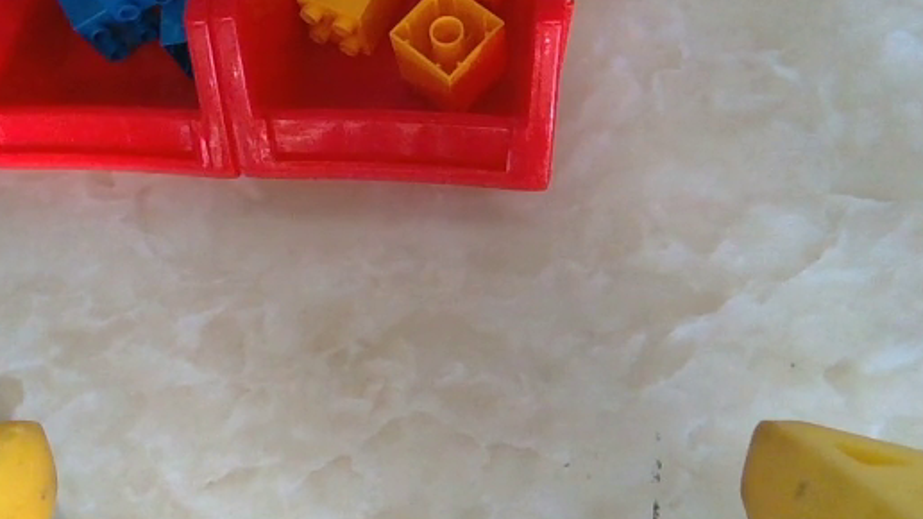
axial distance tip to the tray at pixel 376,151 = 0.177 m
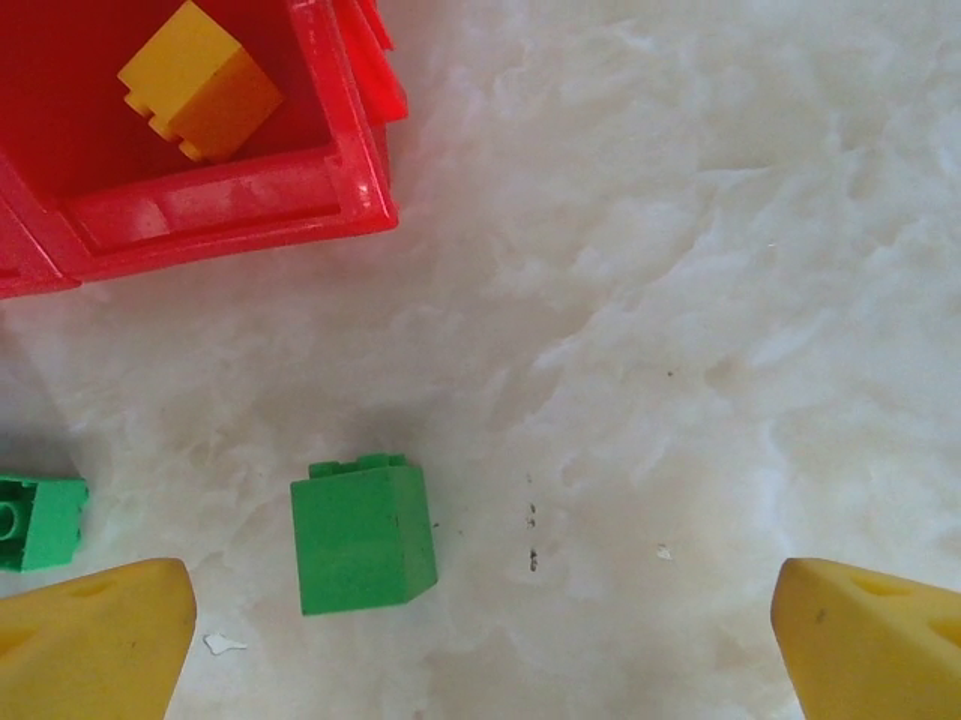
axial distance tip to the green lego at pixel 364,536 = 0.061 m
